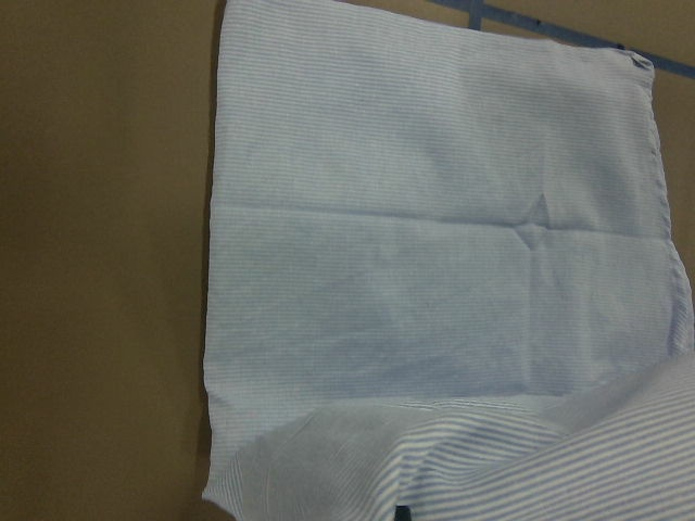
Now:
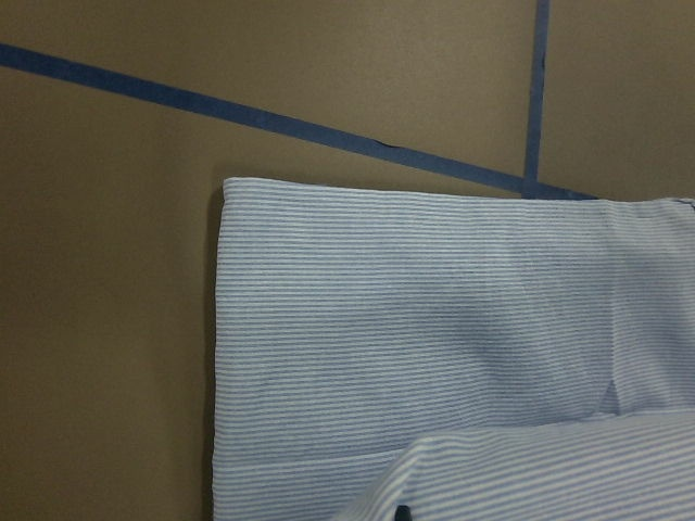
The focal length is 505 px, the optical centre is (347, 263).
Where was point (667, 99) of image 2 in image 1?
out of view
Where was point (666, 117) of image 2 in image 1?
out of view
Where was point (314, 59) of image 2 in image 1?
out of view
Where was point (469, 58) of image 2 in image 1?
out of view
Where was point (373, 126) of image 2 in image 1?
out of view
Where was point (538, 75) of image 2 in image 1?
out of view
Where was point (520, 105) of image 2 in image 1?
out of view
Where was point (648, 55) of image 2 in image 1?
out of view
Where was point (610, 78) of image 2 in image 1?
out of view
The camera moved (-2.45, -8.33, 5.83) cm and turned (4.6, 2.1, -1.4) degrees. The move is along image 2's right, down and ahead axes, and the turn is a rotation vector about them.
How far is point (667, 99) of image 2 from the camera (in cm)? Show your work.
Same point in image 1: out of view, so can't triangulate
Depth by eye ≈ 34.7 cm
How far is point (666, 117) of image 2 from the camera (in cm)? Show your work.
Same point in image 1: out of view, so can't triangulate
Depth by eye ≈ 34.6 cm
